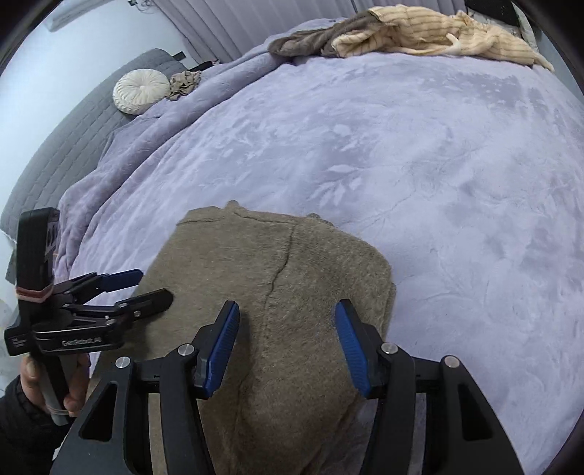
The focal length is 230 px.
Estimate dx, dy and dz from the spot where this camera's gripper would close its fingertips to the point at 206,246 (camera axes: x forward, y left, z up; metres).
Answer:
(0.049, 0.067, 0.040)

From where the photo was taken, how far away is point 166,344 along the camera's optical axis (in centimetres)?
13.9

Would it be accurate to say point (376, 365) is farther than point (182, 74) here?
No

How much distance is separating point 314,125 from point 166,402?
0.295 meters

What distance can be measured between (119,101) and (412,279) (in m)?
1.471

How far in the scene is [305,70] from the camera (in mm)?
385

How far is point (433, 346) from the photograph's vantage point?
0.097 meters

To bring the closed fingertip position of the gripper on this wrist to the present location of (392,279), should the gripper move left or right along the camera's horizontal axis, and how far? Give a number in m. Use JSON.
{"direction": "right", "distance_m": 0.065}

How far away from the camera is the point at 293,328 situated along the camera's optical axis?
11.3 cm

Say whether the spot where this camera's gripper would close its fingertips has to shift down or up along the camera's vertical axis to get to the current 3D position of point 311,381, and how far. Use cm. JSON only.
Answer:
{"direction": "down", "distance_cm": 2.7}

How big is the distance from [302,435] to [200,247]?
0.157 metres

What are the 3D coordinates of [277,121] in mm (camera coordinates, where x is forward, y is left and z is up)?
(293, 13, 190)

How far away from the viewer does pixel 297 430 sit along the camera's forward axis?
0.085 meters

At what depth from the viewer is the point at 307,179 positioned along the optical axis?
0.688 ft

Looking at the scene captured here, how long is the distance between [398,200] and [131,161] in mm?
627

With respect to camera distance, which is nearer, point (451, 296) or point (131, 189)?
point (451, 296)

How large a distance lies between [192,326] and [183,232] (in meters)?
0.099

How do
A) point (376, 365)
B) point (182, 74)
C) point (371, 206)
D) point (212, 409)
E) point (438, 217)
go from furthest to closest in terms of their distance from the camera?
point (182, 74), point (371, 206), point (438, 217), point (212, 409), point (376, 365)

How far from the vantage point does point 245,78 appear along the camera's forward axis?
1.604 ft

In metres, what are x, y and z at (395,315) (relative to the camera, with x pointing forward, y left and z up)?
(0.117, -0.064, -0.038)

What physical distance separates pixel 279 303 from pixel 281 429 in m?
0.070

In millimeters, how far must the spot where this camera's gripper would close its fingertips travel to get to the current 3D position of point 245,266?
42

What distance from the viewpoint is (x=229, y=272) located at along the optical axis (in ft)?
0.496

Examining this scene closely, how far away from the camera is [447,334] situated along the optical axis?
96 mm

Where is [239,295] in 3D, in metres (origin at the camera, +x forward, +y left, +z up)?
(0.136, 0.029, -0.028)

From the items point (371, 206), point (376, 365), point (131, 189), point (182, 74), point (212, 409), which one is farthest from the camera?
point (182, 74)

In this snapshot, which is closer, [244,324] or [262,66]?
[244,324]
